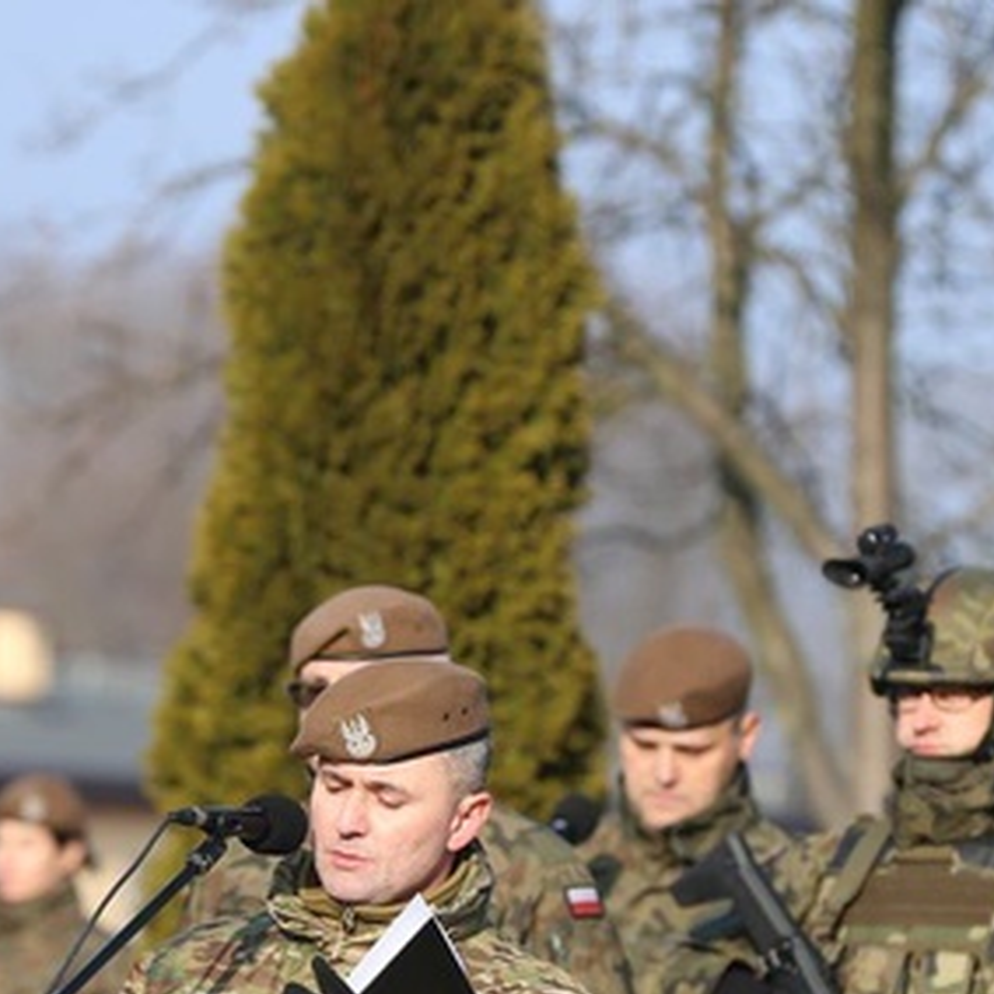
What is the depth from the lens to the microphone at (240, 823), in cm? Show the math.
Edges: (168, 816), (306, 828)
Actual span parallel to the image plane ≈ 20.0 cm
Span in pixels = √((306 − 168)² + (828 − 816)²) = 139 px
Focal length ≈ 8700 px
Distance from the camera = focal length × actual span / span in pixels = 8700 × 20.0 / 139 = 1251.8 cm
